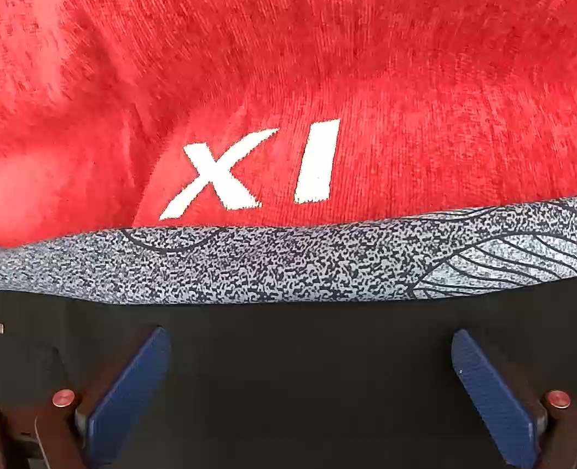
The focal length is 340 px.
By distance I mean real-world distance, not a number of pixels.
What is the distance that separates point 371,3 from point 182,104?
0.125 m

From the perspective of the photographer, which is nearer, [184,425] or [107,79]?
[184,425]

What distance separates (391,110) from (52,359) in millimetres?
230

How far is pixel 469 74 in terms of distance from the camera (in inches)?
5.87

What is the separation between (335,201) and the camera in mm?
150

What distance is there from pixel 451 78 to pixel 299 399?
0.563 ft

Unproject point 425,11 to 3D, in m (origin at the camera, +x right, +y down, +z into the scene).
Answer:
(0.061, -0.101, 0.120)

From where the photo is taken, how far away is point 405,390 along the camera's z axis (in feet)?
0.334

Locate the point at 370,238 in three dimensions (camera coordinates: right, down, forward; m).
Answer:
(0.027, 0.001, 0.108)

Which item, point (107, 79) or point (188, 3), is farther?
point (107, 79)

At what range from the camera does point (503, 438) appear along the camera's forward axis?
0.206ft

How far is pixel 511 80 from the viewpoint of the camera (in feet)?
0.469

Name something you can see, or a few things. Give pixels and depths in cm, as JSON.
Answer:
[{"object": "waistband", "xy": [305, 259], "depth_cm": 11.1}, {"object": "red blanket", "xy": [305, 18], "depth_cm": 13.0}, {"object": "pants", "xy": [305, 402], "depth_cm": 10.8}]

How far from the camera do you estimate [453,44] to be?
0.135 m

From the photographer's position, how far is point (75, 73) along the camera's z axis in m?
0.153

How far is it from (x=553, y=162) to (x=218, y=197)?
17.3cm

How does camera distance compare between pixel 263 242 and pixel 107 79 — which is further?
pixel 107 79

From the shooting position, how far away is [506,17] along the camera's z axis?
0.109m
